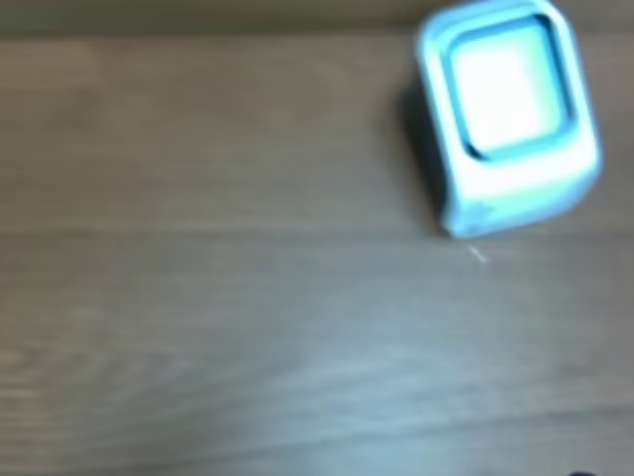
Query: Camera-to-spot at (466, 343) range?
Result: 17.8 inches.
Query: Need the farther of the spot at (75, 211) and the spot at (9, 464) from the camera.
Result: The spot at (75, 211).
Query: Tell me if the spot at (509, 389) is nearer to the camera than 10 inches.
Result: Nope.
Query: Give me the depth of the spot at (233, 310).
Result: 17.6 inches.
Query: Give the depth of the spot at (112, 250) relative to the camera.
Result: 17.9 inches.
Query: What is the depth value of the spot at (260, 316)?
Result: 17.6 inches.
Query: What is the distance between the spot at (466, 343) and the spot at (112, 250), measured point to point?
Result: 9.8 inches.
